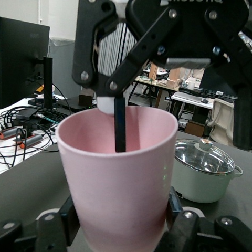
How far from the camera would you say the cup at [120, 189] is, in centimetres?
9.7 cm
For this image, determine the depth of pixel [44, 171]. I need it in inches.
27.9 in
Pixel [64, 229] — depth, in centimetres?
11.7 cm
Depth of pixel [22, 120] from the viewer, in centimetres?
94.8 cm
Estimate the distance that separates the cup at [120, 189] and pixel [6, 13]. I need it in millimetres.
2649 mm
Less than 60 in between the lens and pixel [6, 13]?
no
